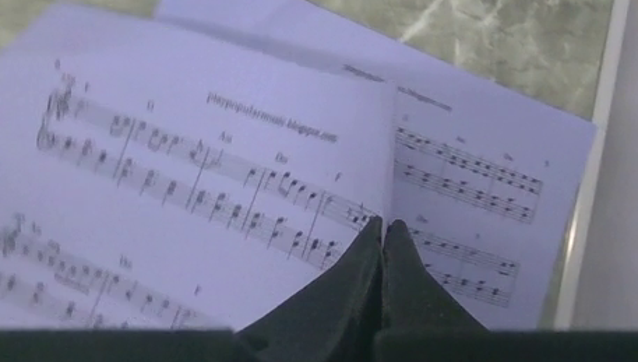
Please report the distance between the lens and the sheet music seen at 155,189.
24.8cm

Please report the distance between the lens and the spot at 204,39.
25.5cm

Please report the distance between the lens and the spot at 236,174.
25.2cm

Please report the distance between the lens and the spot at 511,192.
28.3cm

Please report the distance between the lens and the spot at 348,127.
26.0cm

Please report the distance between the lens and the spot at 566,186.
28.9cm

